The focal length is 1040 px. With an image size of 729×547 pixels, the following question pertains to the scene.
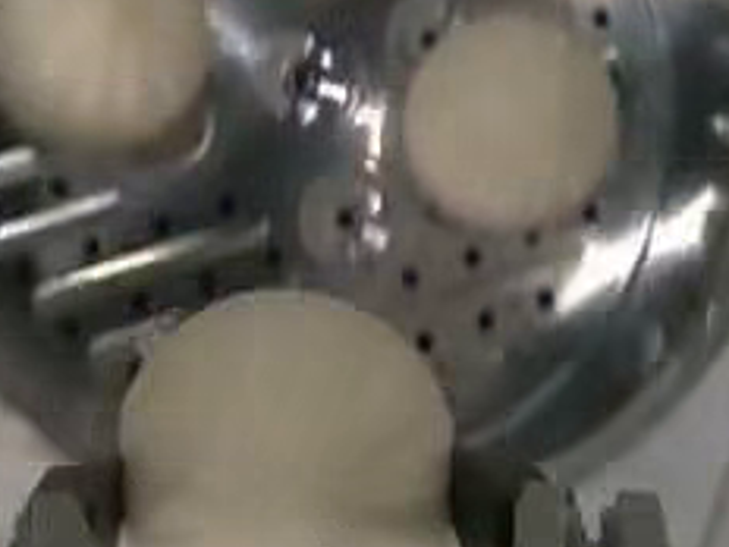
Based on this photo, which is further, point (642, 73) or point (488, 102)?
point (642, 73)

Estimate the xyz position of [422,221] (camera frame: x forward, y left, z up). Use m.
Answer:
(0.375, -0.020, 0.019)

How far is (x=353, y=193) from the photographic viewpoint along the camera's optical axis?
0.37m

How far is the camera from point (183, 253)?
14.09 inches

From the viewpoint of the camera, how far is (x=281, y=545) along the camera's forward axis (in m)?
0.22

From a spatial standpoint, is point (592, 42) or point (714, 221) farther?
point (592, 42)

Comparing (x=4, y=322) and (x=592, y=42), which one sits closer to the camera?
(x=4, y=322)

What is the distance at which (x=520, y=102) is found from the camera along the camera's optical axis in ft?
1.13

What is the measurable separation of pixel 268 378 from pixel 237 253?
14.3 centimetres

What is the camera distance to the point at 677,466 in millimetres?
553

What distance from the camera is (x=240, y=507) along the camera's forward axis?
0.713 feet

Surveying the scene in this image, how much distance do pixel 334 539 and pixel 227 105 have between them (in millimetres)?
190

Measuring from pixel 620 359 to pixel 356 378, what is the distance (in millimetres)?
147

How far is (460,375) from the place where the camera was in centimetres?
37.7

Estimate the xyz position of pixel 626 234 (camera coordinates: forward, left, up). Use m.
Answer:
(0.384, -0.093, 0.014)

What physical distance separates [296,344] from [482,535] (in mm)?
56

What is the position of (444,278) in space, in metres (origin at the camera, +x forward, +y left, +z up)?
(0.377, -0.028, -0.001)

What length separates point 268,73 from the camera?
36.8 cm

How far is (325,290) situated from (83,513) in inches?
7.37

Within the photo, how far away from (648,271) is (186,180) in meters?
0.16

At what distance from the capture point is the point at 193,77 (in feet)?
1.09
